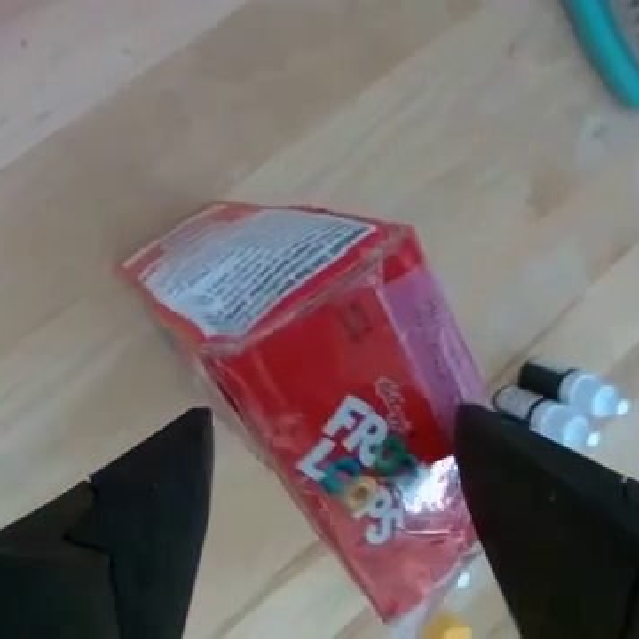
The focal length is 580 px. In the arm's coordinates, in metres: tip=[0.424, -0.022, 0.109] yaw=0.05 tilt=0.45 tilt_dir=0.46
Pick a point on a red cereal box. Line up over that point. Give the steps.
Red cereal box: at (320, 384)
Spot straight below the gripper: (331, 425)
Error right in the picture ≈ -0.008 m
Error up in the picture ≈ 0.012 m
Picture right, in the arm's axes = (cos(yaw), sin(yaw)) = (cos(0.05), sin(0.05)) = (0.999, 0.050)
Picture up, in the arm's axes = (-sin(yaw), cos(yaw)) = (-0.050, 0.999)
Move = error right × picture right + error up × picture up = -0.008 × (0.999, 0.050) + 0.012 × (-0.050, 0.999) = (-0.009, 0.012) m
Target = tip + move = (0.424, -0.022) + (-0.009, 0.012) = (0.415, -0.010) m
Distance to move = √((-0.009)² + 0.012²) = 0.015 m
Lined up before the move (within 0.02 m)? 0.015 < 0.02, so yes
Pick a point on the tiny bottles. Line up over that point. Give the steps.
Tiny bottles: at (560, 393)
Spot straight below the gripper: (331, 425)
Error right in the picture ≈ 0.157 m
Error up in the picture ≈ -0.034 m, ignoring height (the point only appears above the landing spot because of the viewpoint)
Picture right, in the arm's axes = (cos(yaw), sin(yaw)) = (cos(0.05), sin(0.05)) = (0.999, 0.050)
Picture up, in the arm's axes = (-sin(yaw), cos(yaw)) = (-0.050, 0.999)
Move = error right × picture right + error up × picture up = 0.157 × (0.999, 0.050) + (-0.034) × (-0.050, 0.999) = (0.159, -0.026) m
Target = tip + move = (0.424, -0.022) + (0.159, -0.026) = (0.583, -0.048) m
Distance to move = √(0.159² + (-0.026)²) = 0.161 m
Lined up before the move (within 0.02 m)? 0.161 ≥ 0.02, so no
